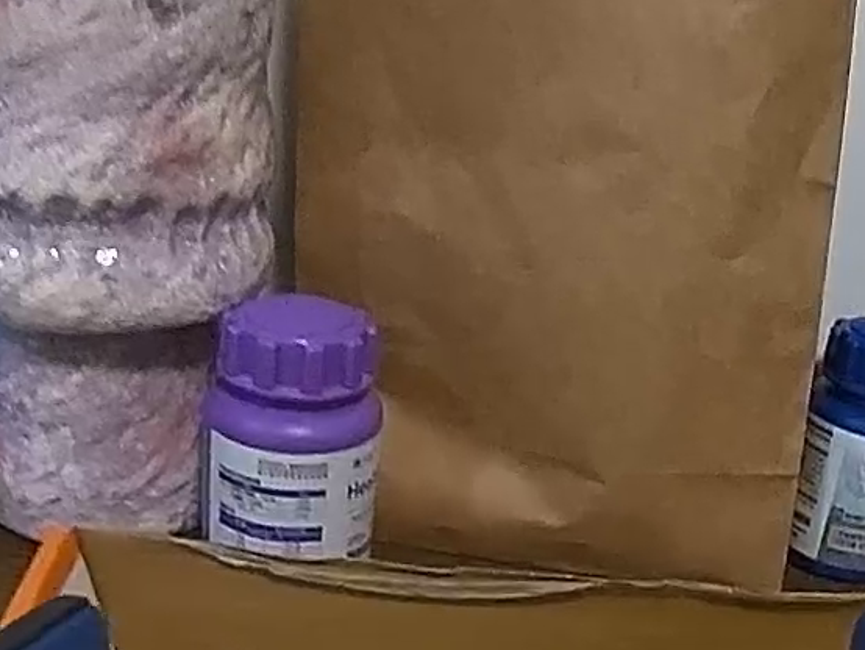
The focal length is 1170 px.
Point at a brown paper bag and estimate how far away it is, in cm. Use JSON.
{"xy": [572, 89], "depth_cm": 39.6}
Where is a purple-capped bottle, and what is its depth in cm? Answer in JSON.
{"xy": [295, 413], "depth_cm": 37.9}
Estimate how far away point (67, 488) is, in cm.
40.1
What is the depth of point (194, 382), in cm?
41.2
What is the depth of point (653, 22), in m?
0.39
